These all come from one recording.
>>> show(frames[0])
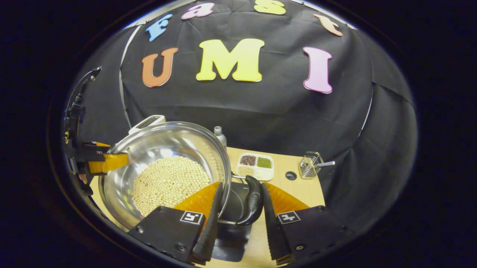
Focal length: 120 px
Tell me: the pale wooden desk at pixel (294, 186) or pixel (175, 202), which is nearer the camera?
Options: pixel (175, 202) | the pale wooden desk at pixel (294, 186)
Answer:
pixel (175, 202)
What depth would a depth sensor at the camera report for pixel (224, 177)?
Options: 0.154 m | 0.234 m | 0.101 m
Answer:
0.154 m
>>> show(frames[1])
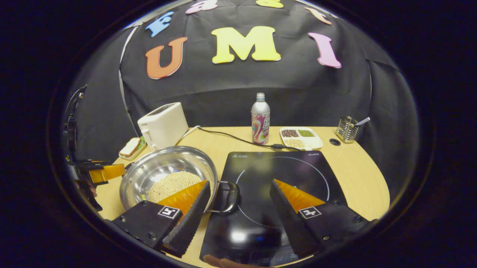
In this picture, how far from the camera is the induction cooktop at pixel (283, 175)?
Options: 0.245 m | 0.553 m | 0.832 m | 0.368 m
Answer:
0.245 m
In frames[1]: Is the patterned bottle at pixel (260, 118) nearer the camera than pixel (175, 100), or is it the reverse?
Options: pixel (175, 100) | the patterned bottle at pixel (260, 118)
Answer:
the patterned bottle at pixel (260, 118)
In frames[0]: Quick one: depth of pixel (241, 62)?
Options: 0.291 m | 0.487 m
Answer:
0.487 m
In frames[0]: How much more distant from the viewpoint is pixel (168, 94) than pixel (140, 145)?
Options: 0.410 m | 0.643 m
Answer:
0.410 m
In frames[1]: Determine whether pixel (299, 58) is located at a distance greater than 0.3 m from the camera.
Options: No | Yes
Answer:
Yes
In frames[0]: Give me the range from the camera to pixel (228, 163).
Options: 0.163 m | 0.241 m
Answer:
0.163 m
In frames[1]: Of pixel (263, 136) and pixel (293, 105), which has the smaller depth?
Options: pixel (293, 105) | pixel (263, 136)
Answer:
pixel (263, 136)
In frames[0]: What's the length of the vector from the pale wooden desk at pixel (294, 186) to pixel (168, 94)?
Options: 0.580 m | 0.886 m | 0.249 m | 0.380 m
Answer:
0.886 m
